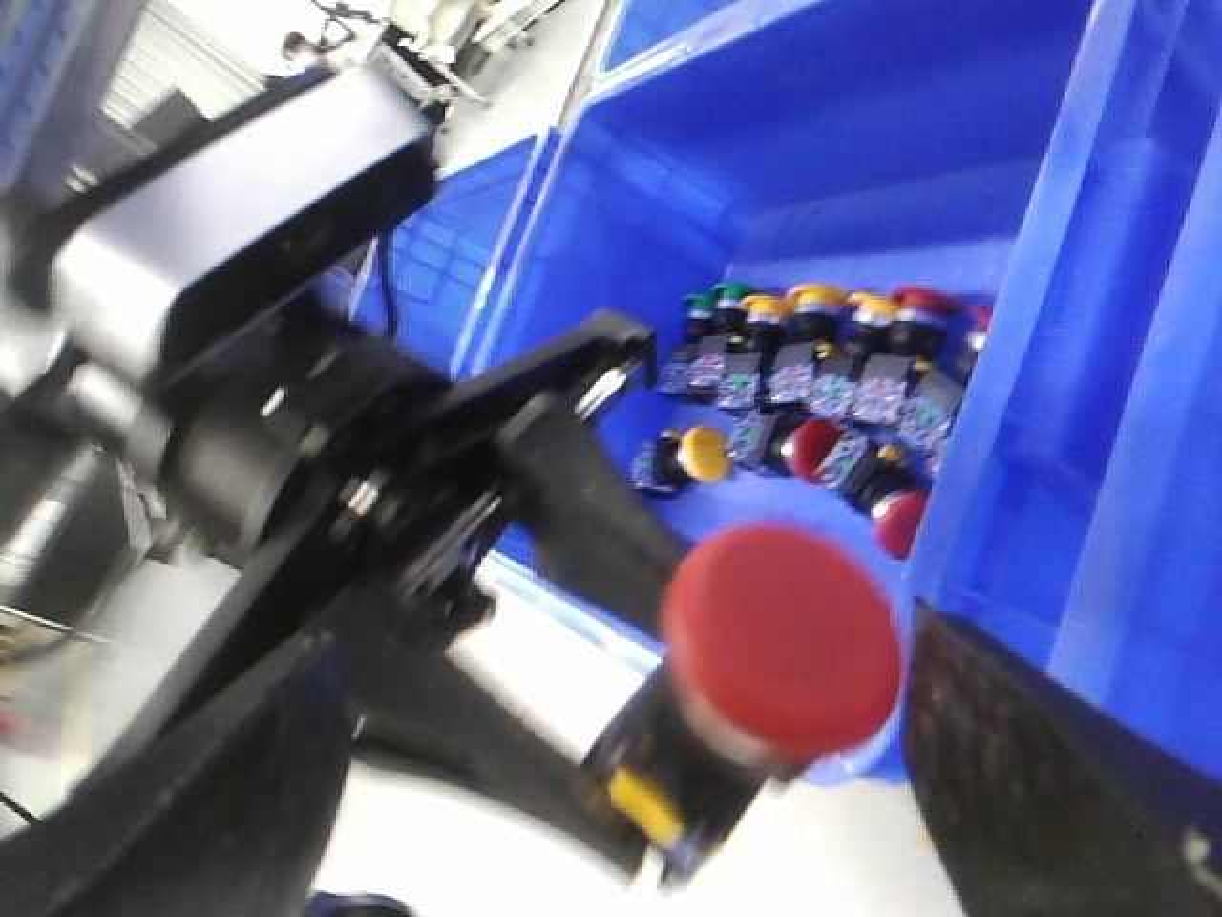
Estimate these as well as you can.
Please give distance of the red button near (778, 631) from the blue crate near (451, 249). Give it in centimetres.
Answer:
~97.5 centimetres
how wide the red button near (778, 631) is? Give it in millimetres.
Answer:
~36 millimetres
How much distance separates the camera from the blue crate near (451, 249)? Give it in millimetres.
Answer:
~1063 millimetres
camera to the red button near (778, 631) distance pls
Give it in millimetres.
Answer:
~139 millimetres
